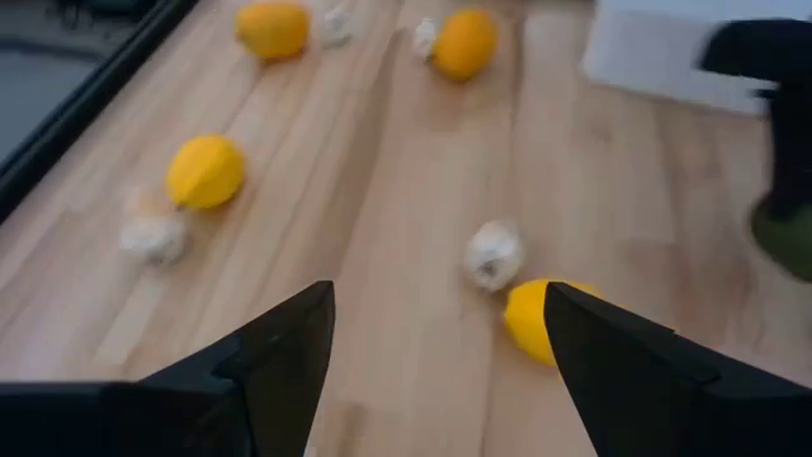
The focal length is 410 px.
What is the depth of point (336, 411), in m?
0.248
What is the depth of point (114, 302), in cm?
28.6
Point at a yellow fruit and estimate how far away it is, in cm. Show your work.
Location: (207, 169)
Opposite edges: (205, 136), (205, 207)
Apparent size = 207 - 136 = 71 px
Actual size ~ 5.4 cm
Depth = focal length * actual size / apparent size = 410 * 5.4 / 71 = 31.2 cm
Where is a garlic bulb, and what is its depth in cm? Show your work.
Location: (495, 253)
Opposite edges: (471, 278), (517, 233)
Apparent size = sqrt((517 - 471)**2 + (278 - 233)**2) = 64 px
Actual size ~ 4.3 cm
Depth = focal length * actual size / apparent size = 410 * 4.3 / 64 = 27.5 cm
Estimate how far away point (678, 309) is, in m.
0.283
